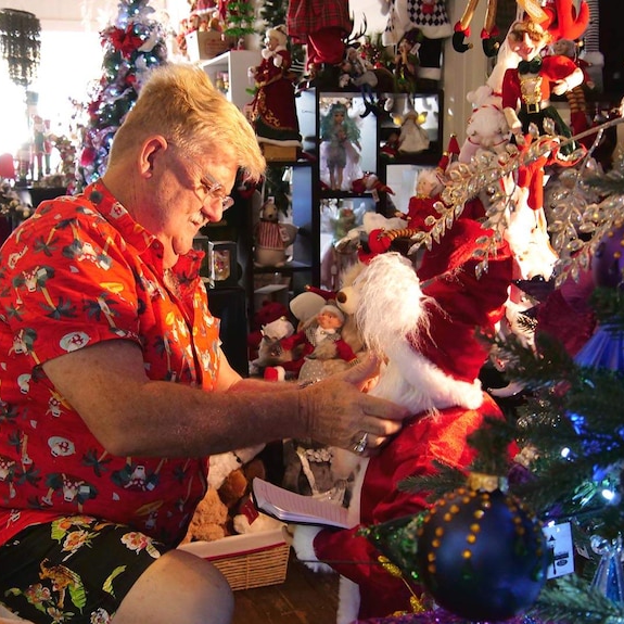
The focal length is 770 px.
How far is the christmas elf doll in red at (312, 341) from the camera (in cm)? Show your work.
Edges: (265, 378), (347, 316)
Actual span ≈ 35.7 cm
Apparent span = sqrt((347 - 265)^2 + (378 - 316)^2) = 103 px
Depth = focal length * actual span / apparent span = 770 * 35.7 / 103 = 266.9 cm
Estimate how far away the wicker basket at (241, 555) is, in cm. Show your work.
Edges: (181, 549), (284, 532)
Actual span ≈ 29.9 cm
Apparent span = sqrt((284 - 181)^2 + (549 - 532)^2) = 104 px
Depth = focal length * actual span / apparent span = 770 * 29.9 / 104 = 221.4 cm
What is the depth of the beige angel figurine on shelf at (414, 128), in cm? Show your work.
Edges: (413, 107), (413, 154)
Actual span ≈ 23.3 cm
Apparent span = 154 - 107 = 47 px
Depth = focal length * actual span / apparent span = 770 * 23.3 / 47 = 381.7 cm
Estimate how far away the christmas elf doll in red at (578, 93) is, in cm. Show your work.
Edges: (565, 39), (588, 148)
Actual span ≈ 37.8 cm
Apparent span = sqrt((588 - 565)^2 + (148 - 39)^2) = 111 px
Depth = focal length * actual span / apparent span = 770 * 37.8 / 111 = 262.2 cm
